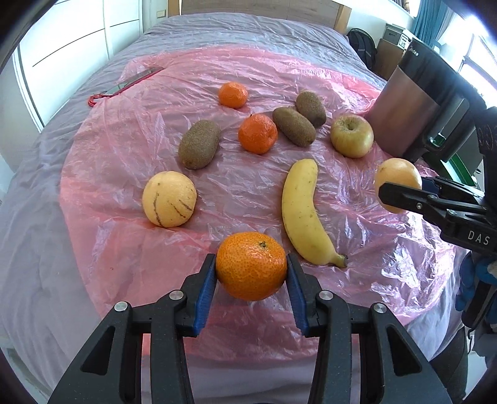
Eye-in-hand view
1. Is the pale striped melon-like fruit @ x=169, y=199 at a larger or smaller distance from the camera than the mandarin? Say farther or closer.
farther
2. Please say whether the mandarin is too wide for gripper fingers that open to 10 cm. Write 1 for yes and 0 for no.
0
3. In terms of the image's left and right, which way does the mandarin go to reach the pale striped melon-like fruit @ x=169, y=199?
left
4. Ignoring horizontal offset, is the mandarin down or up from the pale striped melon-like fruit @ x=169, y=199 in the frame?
down
